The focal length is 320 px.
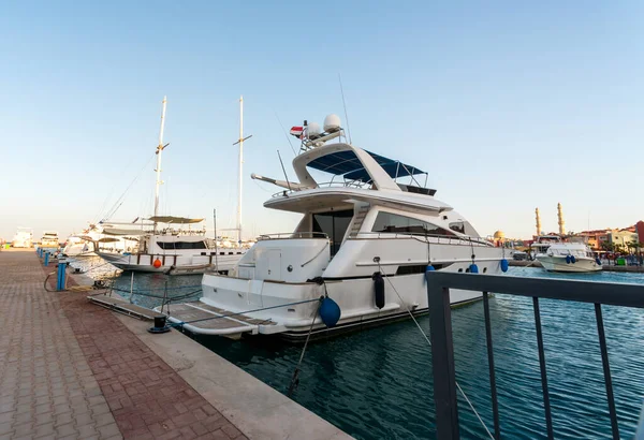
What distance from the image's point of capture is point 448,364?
171 cm

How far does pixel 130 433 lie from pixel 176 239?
27552 millimetres

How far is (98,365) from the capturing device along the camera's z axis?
4.68 meters

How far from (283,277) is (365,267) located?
2.21m

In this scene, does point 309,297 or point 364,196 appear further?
point 364,196

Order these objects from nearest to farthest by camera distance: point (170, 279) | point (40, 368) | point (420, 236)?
point (40, 368)
point (420, 236)
point (170, 279)

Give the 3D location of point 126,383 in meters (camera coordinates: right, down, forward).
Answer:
(-2.48, 2.08, 4.01)

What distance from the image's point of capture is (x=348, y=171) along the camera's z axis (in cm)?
1284

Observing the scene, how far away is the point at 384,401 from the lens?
4.93m

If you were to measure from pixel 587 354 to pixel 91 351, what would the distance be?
9852 millimetres

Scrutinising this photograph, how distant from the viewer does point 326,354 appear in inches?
272

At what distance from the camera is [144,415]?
129 inches

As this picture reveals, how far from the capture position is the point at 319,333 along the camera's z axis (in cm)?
765

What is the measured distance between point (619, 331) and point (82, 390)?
1278cm

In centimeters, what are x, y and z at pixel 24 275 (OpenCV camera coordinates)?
(-1792, 332, 1903)

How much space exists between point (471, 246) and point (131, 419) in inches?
457

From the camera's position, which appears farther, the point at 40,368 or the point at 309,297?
the point at 309,297

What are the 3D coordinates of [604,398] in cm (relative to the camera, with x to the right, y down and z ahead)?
(456, 288, 511)

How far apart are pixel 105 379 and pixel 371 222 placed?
6956mm

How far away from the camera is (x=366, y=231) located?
903 cm

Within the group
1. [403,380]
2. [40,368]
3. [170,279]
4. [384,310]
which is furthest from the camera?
[170,279]

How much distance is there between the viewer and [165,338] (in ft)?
19.6

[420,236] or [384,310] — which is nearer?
[384,310]
